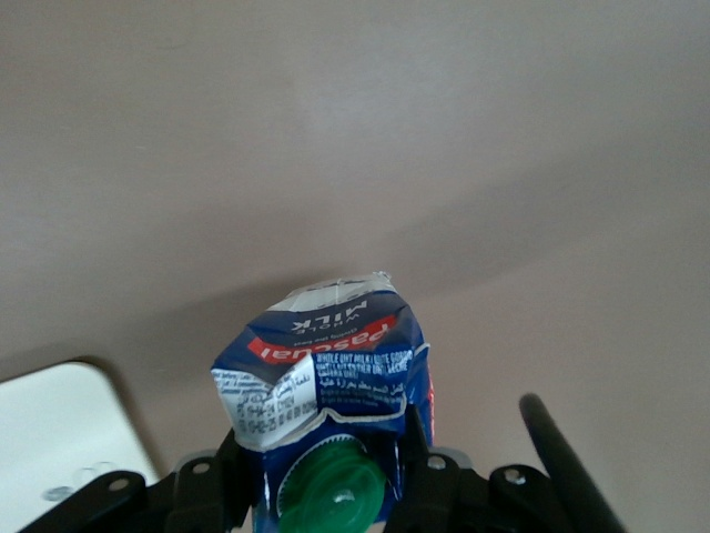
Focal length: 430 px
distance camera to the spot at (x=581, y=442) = 547 millimeters
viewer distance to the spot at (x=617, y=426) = 549 millimeters
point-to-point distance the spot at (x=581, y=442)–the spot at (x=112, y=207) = 609 millimeters
